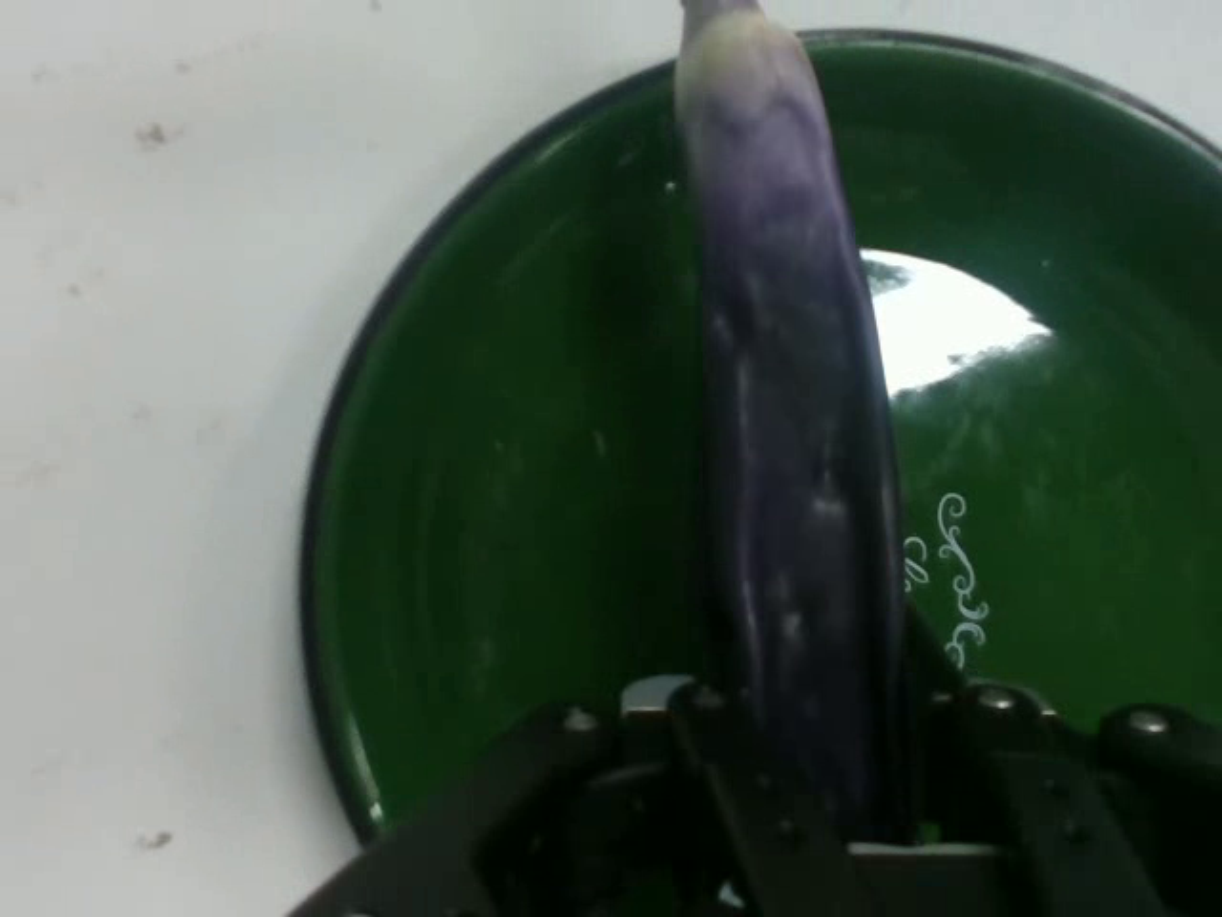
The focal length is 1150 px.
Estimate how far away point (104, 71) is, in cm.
29.0
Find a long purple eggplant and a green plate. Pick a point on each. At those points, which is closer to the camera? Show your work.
Long purple eggplant: pixel (787, 423), depth: about 16.1 cm
Green plate: pixel (480, 574), depth: about 25.4 cm
Compare the depths: 16.1 < 25.4
Closer to the camera: long purple eggplant
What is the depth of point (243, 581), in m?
0.26
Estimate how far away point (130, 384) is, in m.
0.27
